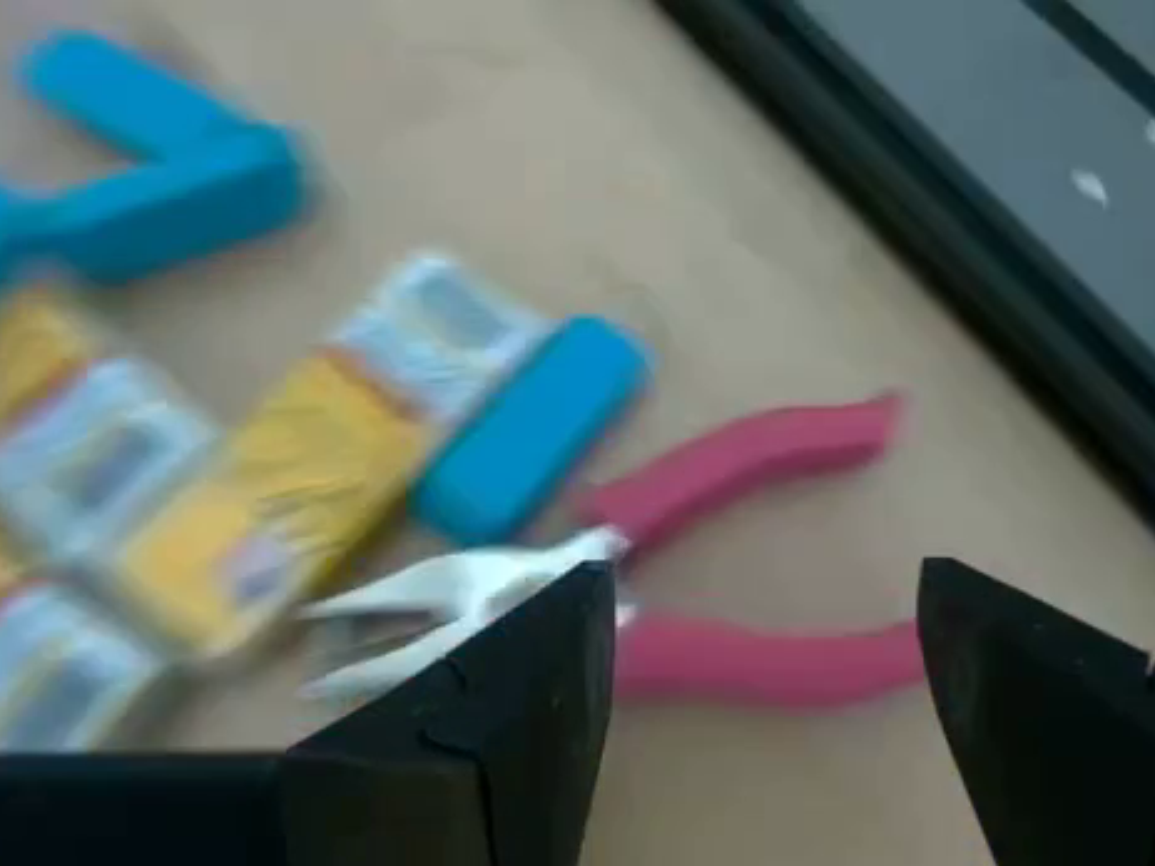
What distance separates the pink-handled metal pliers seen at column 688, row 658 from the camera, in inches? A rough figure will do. 6 inches
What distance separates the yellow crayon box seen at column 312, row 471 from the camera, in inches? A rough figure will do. 6 inches
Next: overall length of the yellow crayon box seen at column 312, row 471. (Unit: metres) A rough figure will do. 0.10 metres
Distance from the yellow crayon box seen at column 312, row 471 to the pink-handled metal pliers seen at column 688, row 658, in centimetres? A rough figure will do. 8 centimetres
